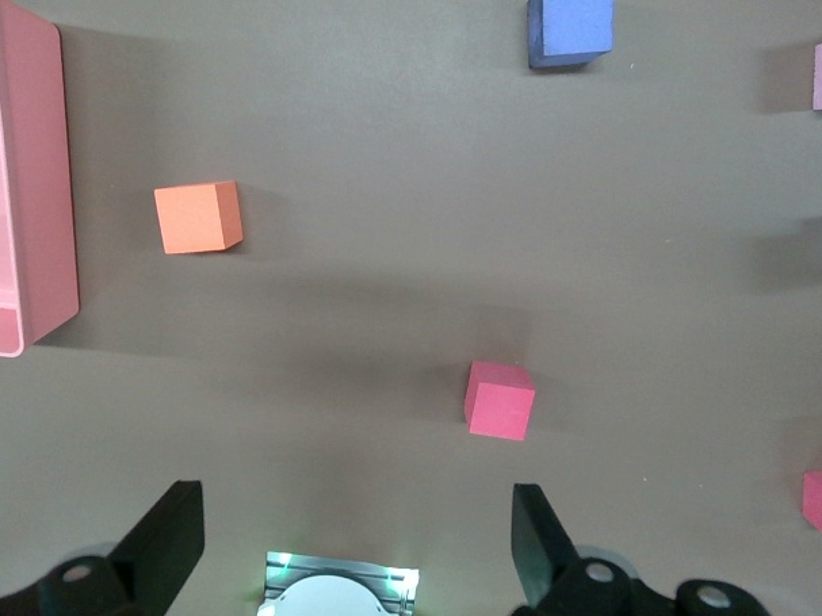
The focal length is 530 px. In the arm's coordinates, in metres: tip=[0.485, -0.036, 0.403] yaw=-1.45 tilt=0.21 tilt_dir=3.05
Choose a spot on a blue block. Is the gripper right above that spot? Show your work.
Blue block: at (570, 12)
Going straight down, the gripper lands at: (399, 244)
Gap right in the image ≈ 0.150 m
Gap up in the image ≈ 0.207 m
Image right, in the arm's axes = (cos(yaw), sin(yaw)) = (cos(-1.45), sin(-1.45)) = (0.121, -0.993)
Image up, in the arm's axes = (-sin(yaw), cos(yaw)) = (0.993, 0.121)
Move = gap right × image right + gap up × image up = 0.150 × (0.121, -0.993) + 0.207 × (0.993, 0.121) = (0.224, -0.124) m
Goal = tip + move = (0.485, -0.036) + (0.224, -0.124) = (0.709, -0.160) m
Length of the move = √(0.224² + (-0.124)²) = 0.256 m
Lined up (within 0.02 m)? 0.256 ≥ 0.02, so no
